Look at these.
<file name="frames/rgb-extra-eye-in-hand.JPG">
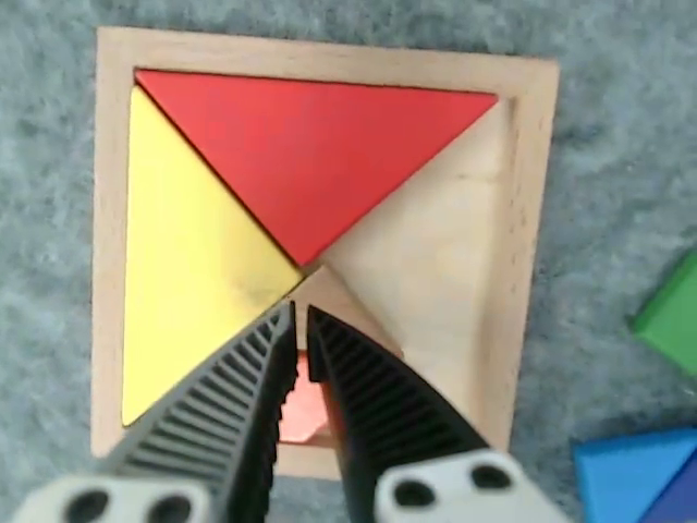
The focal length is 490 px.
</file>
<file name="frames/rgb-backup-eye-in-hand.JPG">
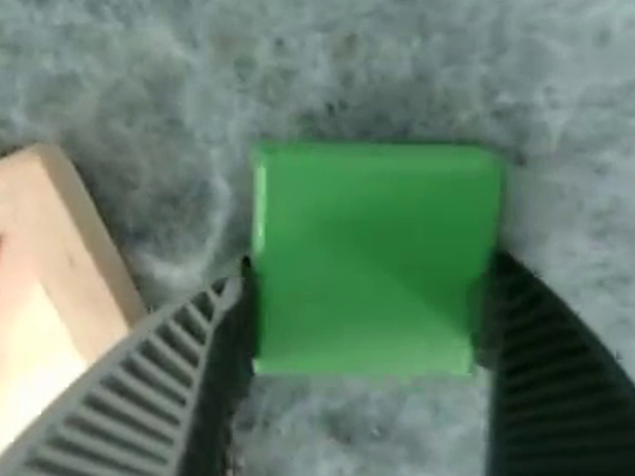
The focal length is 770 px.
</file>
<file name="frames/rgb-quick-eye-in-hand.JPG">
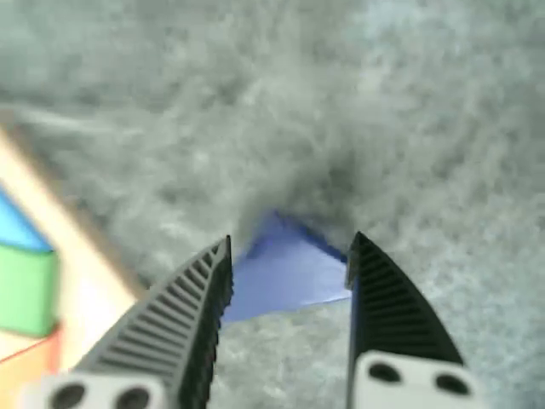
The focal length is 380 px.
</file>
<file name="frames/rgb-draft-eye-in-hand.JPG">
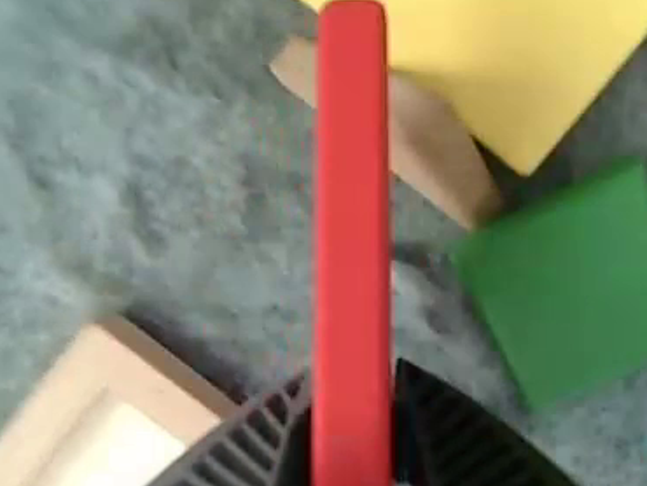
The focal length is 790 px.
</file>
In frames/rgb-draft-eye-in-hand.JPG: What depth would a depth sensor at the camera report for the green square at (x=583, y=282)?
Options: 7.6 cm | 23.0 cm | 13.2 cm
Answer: 13.2 cm
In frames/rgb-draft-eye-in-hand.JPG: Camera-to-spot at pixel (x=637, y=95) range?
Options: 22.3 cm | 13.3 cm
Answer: 13.3 cm
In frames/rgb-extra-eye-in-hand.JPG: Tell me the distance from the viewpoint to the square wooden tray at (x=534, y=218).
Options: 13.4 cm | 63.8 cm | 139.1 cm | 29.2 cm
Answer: 13.4 cm
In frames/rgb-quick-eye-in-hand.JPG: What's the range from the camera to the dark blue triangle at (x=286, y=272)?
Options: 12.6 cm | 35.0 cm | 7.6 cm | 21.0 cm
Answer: 12.6 cm
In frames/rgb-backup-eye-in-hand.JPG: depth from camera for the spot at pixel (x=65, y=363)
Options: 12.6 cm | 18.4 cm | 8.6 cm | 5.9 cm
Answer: 12.6 cm
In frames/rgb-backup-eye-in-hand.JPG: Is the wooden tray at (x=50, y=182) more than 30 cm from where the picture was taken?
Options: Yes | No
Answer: No
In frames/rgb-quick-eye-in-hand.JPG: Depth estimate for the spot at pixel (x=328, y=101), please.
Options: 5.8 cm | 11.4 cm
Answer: 11.4 cm
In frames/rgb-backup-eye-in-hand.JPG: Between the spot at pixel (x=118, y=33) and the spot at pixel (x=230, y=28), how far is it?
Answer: 1.6 cm.
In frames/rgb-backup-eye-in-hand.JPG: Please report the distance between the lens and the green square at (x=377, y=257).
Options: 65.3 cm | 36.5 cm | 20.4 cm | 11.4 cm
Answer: 11.4 cm
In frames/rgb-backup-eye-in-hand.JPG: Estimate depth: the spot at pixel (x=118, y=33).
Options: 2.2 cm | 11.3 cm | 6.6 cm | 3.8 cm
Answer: 11.3 cm
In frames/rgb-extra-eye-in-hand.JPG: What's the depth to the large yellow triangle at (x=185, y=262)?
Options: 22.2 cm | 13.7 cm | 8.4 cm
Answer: 13.7 cm
